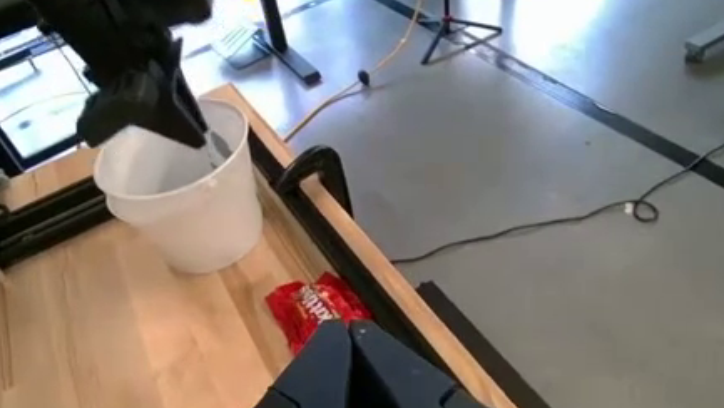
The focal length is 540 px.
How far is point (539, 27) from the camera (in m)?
2.376
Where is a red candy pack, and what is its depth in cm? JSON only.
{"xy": [303, 305], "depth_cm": 46.1}
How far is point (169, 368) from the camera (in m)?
0.464
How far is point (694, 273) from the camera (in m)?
1.390
